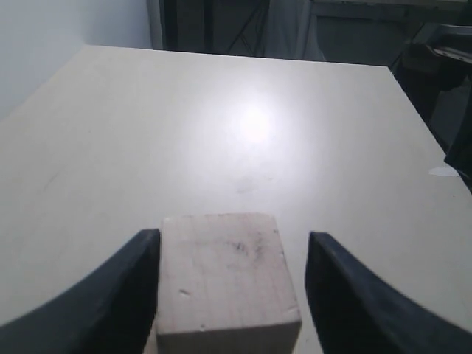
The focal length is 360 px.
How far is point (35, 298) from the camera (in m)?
0.346
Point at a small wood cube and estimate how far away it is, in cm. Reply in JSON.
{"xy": [228, 299], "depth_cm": 10.0}
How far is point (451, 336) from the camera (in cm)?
6.5
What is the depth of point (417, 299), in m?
0.364
